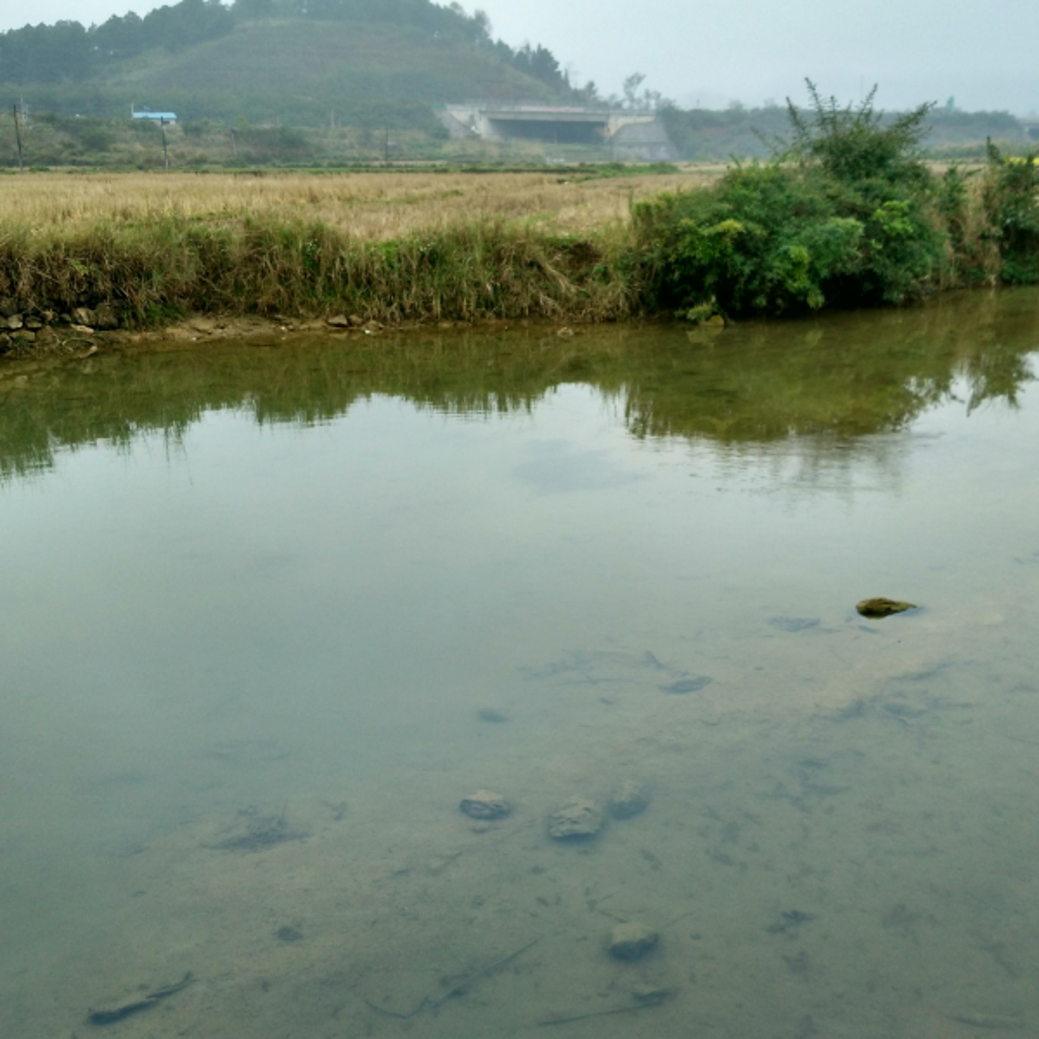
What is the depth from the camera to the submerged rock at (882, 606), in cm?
502.0
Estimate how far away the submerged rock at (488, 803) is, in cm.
370.1
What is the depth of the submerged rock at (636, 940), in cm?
307.0
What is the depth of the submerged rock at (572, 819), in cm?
360.9
